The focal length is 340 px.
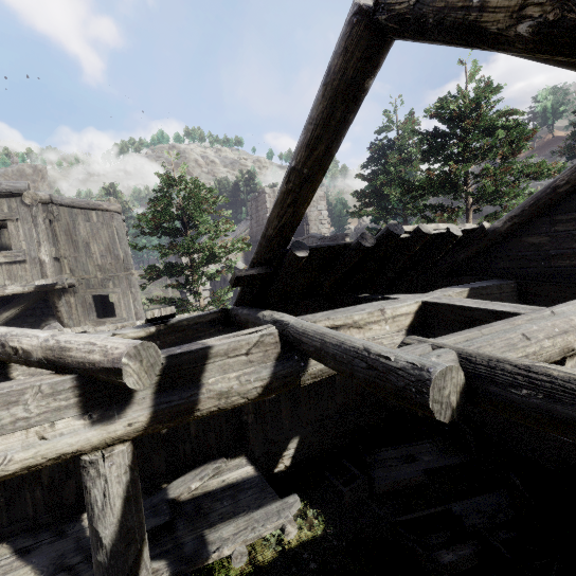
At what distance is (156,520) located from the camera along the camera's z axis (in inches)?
202

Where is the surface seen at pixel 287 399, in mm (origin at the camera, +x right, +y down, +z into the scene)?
(-22, 2424, 7285)

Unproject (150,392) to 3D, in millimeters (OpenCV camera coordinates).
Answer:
(-1495, 1136, 3620)

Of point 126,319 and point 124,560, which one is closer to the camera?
point 124,560

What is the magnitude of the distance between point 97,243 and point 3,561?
411 inches

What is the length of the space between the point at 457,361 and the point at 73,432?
3.58 m

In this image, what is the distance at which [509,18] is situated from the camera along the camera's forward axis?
6.08 feet

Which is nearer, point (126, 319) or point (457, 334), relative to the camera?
point (457, 334)

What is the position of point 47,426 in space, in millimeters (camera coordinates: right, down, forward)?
(-2332, 1338, 3185)

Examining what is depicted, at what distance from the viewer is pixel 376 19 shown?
2696mm

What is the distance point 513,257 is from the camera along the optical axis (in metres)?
6.58

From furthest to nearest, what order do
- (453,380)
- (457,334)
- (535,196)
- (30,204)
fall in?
(30,204), (535,196), (457,334), (453,380)

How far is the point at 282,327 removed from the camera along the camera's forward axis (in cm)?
461

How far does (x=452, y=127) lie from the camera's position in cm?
1386

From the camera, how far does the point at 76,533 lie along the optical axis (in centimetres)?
517

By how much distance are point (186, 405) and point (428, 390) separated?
8.44 ft

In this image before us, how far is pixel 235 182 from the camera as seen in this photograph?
63881 mm

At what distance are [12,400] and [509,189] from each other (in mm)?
13623

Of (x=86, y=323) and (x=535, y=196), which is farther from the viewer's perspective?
(x=86, y=323)

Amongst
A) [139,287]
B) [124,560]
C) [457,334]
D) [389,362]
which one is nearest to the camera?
[389,362]

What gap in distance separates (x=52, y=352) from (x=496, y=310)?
16.6ft

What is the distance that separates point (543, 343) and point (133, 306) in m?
13.4

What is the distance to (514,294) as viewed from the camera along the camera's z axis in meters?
6.25
